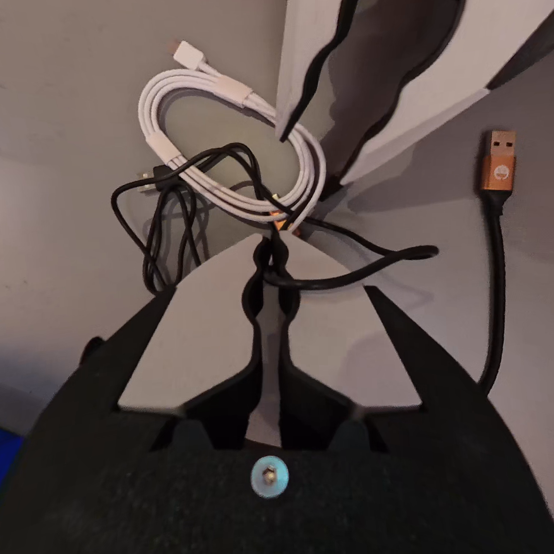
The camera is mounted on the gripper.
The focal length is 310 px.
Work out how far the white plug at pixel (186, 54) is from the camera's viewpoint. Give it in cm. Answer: 17.7
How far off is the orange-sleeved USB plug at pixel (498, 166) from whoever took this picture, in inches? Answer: 6.0
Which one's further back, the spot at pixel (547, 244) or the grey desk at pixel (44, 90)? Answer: grey desk at pixel (44, 90)
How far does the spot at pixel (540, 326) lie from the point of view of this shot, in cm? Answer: 16.2
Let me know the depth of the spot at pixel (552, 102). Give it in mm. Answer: 153
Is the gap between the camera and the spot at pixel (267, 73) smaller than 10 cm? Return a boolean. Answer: false
